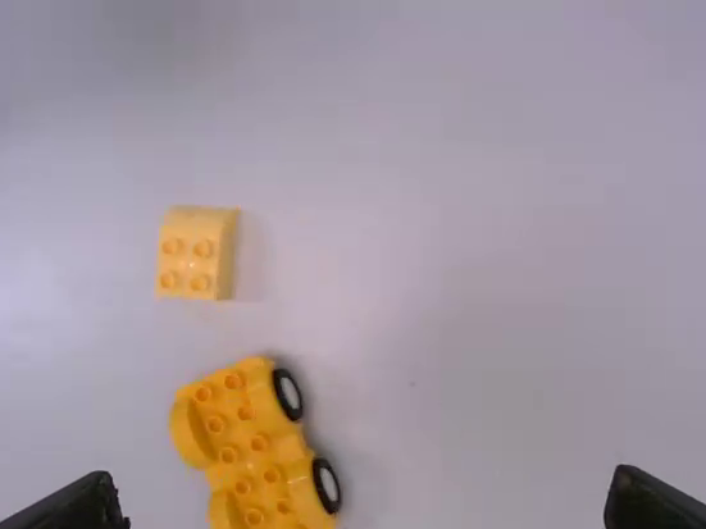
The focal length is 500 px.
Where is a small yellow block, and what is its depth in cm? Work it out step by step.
Position in the image: (197, 236)
Opposite edges: (193, 297), (199, 207)
Size in the image = sqrt((199 - 193)^2 + (297 - 207)^2) = 90 px
True size ≈ 4.5 cm
Depth = focal length * true size / size in the image = 500 * 4.5 / 90 = 25.0 cm
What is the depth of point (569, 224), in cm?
23.4
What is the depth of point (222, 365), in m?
0.262
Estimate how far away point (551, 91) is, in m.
0.234
